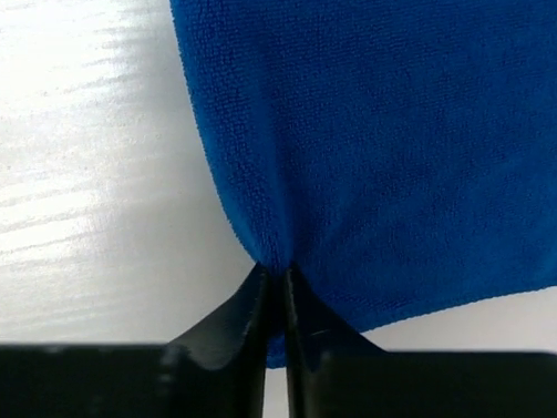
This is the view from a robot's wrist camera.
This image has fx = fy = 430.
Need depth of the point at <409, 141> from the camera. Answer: ~14.5 centimeters
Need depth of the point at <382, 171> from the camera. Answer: ~14.5 centimeters
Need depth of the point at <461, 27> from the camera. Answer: ~13.8 centimeters
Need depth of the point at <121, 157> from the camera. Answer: ~13.3 centimeters
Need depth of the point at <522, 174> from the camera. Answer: ~15.7 centimeters
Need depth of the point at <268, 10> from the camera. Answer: ~12.4 centimeters
